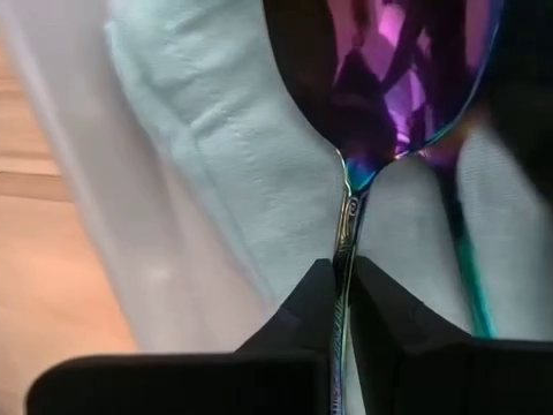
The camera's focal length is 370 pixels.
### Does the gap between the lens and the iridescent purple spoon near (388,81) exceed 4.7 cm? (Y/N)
Y

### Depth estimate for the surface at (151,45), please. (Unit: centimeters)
Maybe 10.8 cm.

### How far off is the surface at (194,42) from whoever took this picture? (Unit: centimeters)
10.4 cm, roughly.

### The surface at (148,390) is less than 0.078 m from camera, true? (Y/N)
Y

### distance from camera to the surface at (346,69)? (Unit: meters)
Roughly 0.087 m.

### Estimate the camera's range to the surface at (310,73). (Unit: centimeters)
The surface at (310,73) sits about 9.0 cm away.

